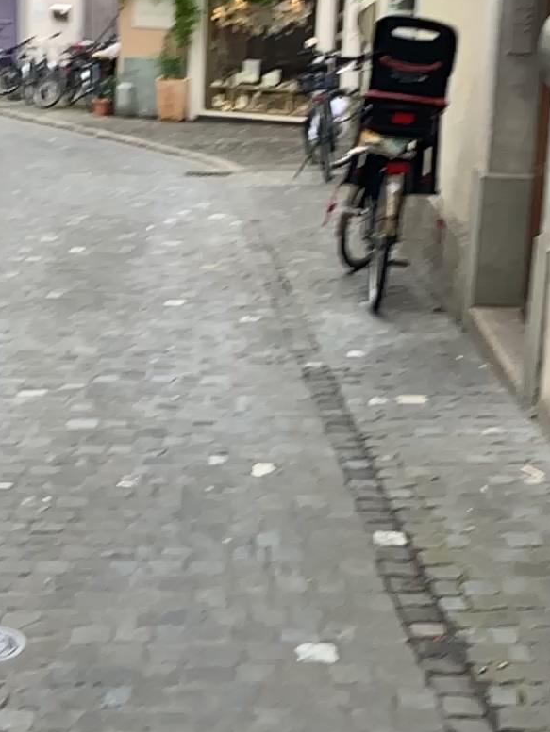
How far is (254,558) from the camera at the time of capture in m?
4.04

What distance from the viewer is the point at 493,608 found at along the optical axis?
12.4 ft

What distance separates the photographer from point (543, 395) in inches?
199

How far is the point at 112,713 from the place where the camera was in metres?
3.19
